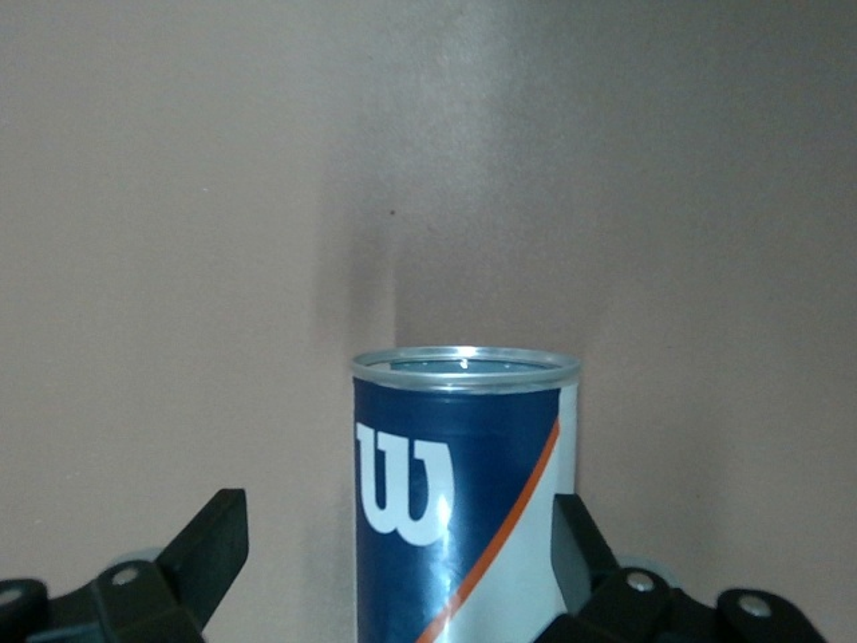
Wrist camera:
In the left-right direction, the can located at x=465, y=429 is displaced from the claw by two centimetres right.
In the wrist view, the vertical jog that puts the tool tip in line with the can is four centimetres up.
